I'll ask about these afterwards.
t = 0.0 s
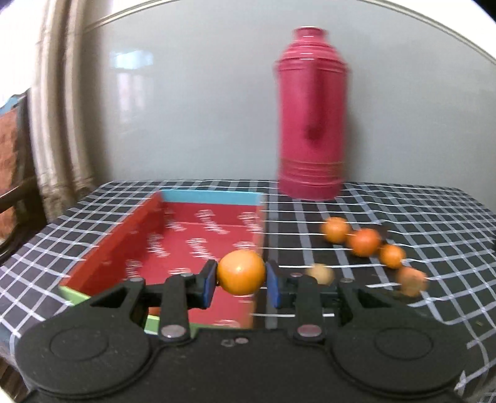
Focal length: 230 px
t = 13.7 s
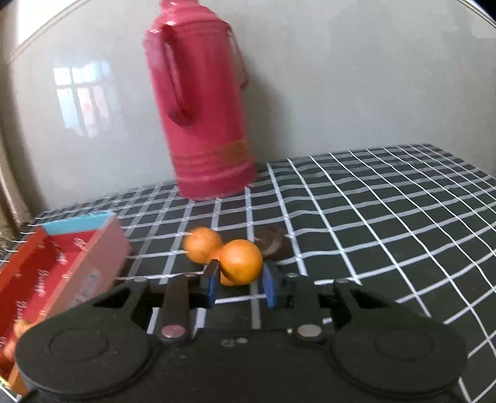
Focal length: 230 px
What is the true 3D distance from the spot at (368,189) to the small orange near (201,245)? 9.9in.
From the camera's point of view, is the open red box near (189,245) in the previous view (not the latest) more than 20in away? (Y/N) N.
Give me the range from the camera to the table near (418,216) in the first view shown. 14.4in.
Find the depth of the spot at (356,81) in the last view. 15.9in.
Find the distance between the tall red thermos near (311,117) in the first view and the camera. 14.1in.
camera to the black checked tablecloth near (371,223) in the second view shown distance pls 9.4in.
